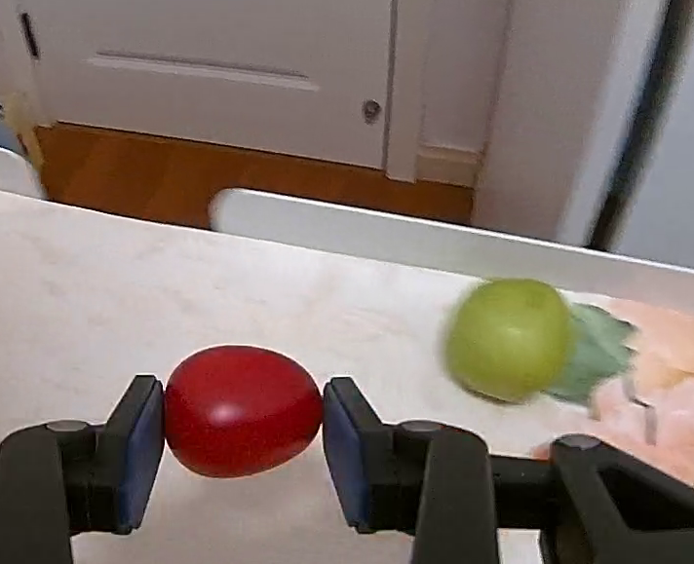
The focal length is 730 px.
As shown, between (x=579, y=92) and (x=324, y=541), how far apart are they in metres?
0.298

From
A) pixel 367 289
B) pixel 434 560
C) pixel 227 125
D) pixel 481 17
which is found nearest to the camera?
pixel 434 560

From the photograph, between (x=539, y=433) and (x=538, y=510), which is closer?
(x=538, y=510)

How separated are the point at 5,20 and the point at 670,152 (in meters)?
1.398

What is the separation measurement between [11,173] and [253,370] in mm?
284

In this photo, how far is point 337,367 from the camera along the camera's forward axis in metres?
0.320

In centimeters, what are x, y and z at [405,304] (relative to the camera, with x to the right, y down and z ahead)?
(2.8, 1.1, 34.0)

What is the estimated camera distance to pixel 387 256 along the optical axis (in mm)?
346

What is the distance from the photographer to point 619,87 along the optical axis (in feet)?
1.094

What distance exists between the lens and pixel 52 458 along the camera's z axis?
0.282 feet

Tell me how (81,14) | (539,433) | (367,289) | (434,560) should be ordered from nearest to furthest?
(434,560)
(539,433)
(367,289)
(81,14)

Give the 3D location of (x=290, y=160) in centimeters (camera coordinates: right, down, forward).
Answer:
(-11.7, -25.7, 151.7)

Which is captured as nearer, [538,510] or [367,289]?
[538,510]

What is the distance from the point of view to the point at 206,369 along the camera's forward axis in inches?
5.40

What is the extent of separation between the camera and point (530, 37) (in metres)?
0.769

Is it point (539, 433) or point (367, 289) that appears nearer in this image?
point (539, 433)

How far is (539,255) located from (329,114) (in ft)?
3.715

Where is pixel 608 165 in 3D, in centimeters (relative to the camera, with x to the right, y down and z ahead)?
(14.3, -6.0, 37.3)

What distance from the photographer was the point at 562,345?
0.287 meters

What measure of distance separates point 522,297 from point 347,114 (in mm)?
1157

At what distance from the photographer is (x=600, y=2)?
14.22 inches

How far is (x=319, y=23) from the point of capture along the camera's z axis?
48.79 inches

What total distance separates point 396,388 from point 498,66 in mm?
1051
